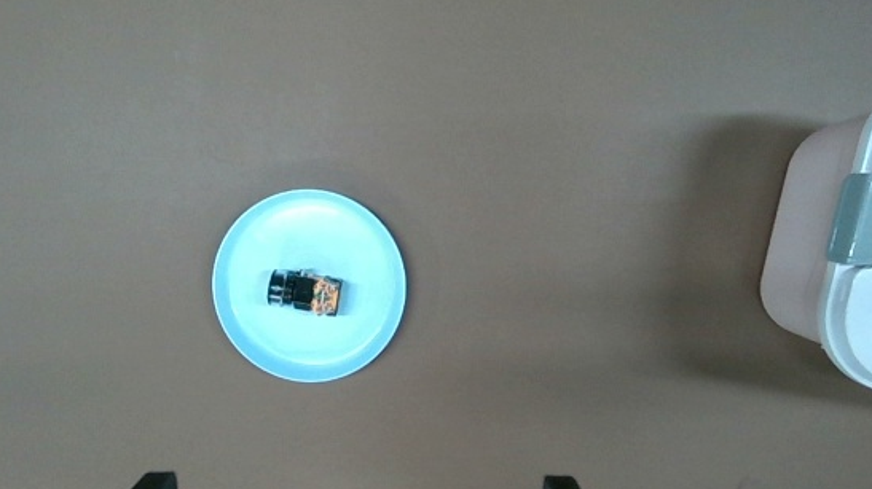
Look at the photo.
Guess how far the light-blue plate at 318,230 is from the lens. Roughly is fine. 60 cm
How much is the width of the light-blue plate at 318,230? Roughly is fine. 19 cm
